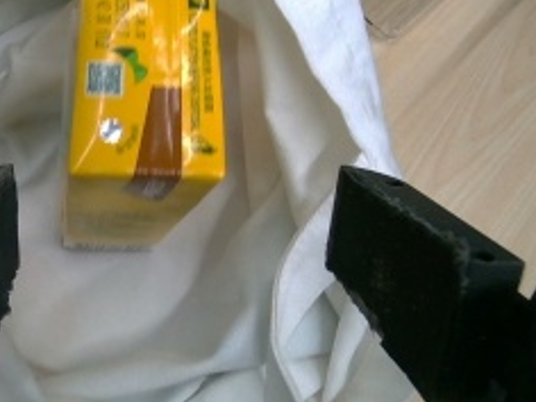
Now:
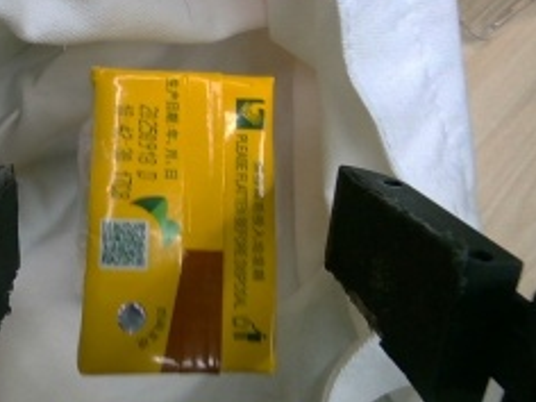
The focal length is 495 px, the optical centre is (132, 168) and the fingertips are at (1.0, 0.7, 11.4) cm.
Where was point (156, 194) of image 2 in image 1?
[130, 46]
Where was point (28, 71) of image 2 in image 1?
[16, 45]
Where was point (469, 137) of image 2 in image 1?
[372, 62]
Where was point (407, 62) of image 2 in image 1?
out of view
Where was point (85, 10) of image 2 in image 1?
out of view
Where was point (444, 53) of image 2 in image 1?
out of view
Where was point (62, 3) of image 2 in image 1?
out of view
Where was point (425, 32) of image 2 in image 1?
out of view
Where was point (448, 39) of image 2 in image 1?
out of view
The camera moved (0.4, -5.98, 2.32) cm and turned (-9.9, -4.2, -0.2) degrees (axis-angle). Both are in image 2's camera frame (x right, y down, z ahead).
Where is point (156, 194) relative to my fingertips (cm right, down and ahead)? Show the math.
Same point in image 1: (130, 46)
Lens distortion: small
Without the rotation = (130, 46) rotated by (9.9, 4.2, 0.2) degrees = (168, -50)
Shift in y = -50 − 194 = -244 px
Pixels from centre = -50 − 168 = -218 px
Depth = (focal length × move down − pixels from centre × move ahead) ÷ shift = (495 × (-5.98) − (-218) × 2.32) ÷ (-244) = (-2960.1 − (-505.76)) ÷ (-244) = -2454.34 ÷ (-244) = 10.1 cm
Right of the camera = (x − centre x) × depth ÷ focal length = (156 − 132) × 10.1 ÷ 495 = 0.5 cm
Down from the camera = (y − centre y) × depth ÷ focal length = (194 − 168) × 10.1 ÷ 495 = 0.5 cm
From the fingertips = (right, down, depth) − fingertips = (0.5, 0.5, 10.1) − (1.0, 0.7, 11.4) = (-0.5, -0.2, -1.3) cm
If I closed now, would that point be between the fingertips? yes
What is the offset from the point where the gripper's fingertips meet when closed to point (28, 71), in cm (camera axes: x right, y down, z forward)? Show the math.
Same point in image 1: (16, 45)
Lens distortion: small
Without the rotation = (16, 45) rotated by (9.9, 4.2, 0.2) degrees = (49, -49)
Shift in y = -49 − 71 = -120 px
Pixels from centre = -49 − 168 = -217 px
Depth = (focal length × move down − pixels from centre × move ahead) ÷ shift = (495 × (-5.98) − (-217) × 2.32) ÷ (-120) = (-2960.1 − (-503.44)) ÷ (-120) = -2456.66 ÷ (-120) = 20.5 cm
Right of the camera = (x − centre x) × depth ÷ focal length = (28 − 132) × 20.5 ÷ 495 = -4.3 cm
Down from the camera = (y − centre y) × depth ÷ focal length = (71 − 168) × 20.5 ÷ 495 = -4.0 cm
From the fingertips = (right, down, depth) − fingertips = (-4.3, -4.0, 20.5) − (1.0, 0.7, 11.4) = (-5.3, -4.7, 9.1) cm
If I closed now, would that point be between the fingertips? no
